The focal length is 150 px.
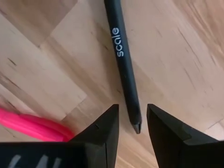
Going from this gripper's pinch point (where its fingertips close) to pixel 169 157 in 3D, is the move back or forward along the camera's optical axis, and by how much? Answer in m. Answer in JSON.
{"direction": "back", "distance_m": 0.040}

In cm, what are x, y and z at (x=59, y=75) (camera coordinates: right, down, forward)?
(-3.9, -0.6, 11.6)

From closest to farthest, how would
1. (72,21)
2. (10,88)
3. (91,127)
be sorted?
(91,127) < (72,21) < (10,88)

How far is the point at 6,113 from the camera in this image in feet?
0.413

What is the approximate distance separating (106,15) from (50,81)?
0.209 ft

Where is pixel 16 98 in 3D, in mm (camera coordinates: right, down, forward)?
(-77, 12, 126)

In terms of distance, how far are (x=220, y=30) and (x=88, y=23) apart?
8.8 centimetres

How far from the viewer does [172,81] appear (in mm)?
110

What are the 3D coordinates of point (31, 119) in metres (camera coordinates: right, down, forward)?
(-0.065, 0.029, 0.126)

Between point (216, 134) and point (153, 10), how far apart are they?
11.1 cm

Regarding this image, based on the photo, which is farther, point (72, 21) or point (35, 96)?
point (35, 96)

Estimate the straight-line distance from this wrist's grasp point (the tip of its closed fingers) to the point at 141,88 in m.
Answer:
0.017

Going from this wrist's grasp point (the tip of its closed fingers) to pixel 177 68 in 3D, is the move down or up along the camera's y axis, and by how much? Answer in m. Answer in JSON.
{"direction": "up", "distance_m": 0.030}

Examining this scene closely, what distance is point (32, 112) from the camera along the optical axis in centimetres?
12.9

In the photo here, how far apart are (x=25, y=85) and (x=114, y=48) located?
7.6 cm

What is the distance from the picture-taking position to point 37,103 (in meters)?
0.125

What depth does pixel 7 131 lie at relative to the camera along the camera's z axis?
0.449 feet

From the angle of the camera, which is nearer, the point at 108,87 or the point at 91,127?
the point at 91,127

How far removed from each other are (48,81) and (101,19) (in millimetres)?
61

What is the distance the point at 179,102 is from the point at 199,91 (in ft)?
0.054

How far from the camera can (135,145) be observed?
0.131 metres

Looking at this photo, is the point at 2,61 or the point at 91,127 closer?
the point at 91,127

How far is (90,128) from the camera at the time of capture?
6.9cm

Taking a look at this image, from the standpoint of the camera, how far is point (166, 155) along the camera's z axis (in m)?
0.072

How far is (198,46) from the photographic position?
0.329 ft

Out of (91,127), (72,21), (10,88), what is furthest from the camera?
(10,88)

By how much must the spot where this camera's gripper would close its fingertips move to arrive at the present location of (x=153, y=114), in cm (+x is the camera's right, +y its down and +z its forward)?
(0.8, -0.1, -2.1)
